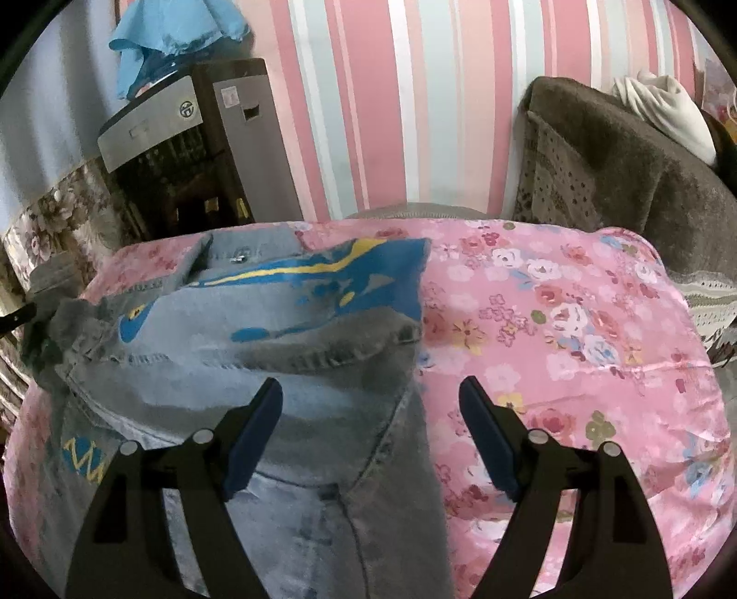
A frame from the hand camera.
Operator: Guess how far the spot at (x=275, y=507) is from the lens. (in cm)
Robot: 13.0 cm
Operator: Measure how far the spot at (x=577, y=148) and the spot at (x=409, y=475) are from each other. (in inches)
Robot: 21.3 in
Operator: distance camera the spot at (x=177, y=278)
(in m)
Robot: 0.273 m
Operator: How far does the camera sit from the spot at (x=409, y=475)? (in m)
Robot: 0.130 m
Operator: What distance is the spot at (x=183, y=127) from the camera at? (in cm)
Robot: 36.2 cm
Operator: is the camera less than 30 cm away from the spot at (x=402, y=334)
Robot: yes
